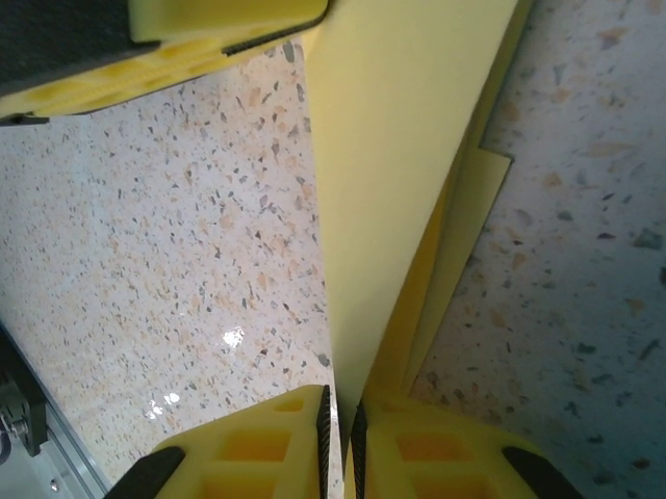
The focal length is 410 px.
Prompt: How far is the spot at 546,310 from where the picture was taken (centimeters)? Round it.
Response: 7cm

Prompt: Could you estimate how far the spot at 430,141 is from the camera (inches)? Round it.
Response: 3in

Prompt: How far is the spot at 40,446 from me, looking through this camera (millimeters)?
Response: 311mm

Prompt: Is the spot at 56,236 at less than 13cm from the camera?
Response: no

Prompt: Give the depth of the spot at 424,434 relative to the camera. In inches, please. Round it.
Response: 3in

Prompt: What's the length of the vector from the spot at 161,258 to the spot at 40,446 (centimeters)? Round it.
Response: 28cm

